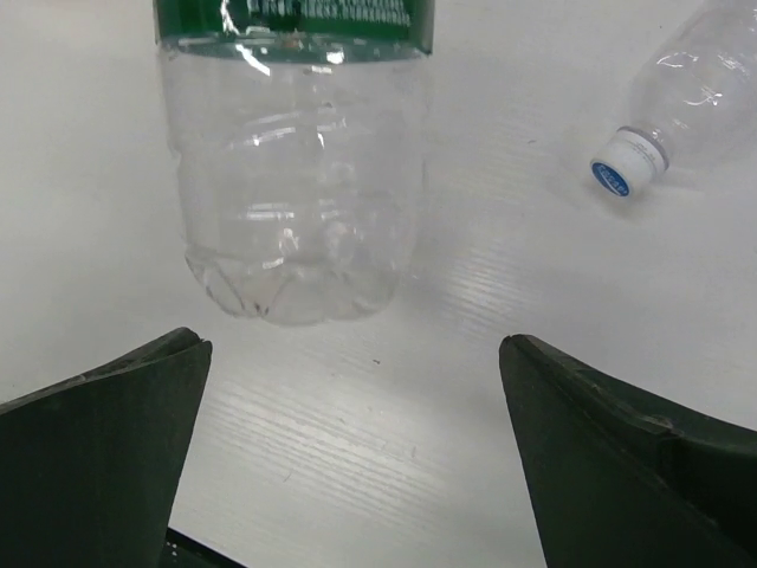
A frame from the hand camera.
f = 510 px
* **remaining stroke from the jaw tips to the bottle near <745, 47>:** 0.166 metres.
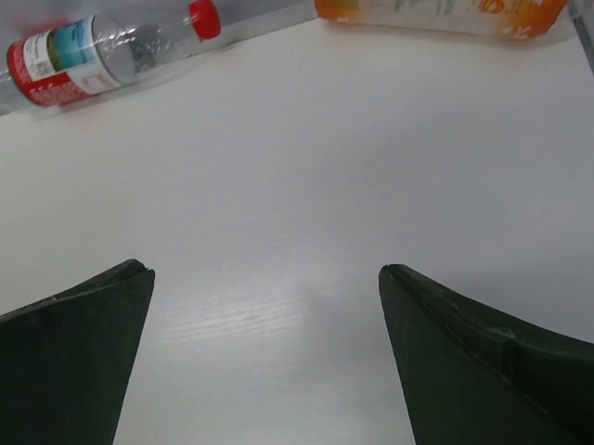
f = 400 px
* **remaining stroke from the jaw tips to the red label near <51, 92>:** 0.246 metres.
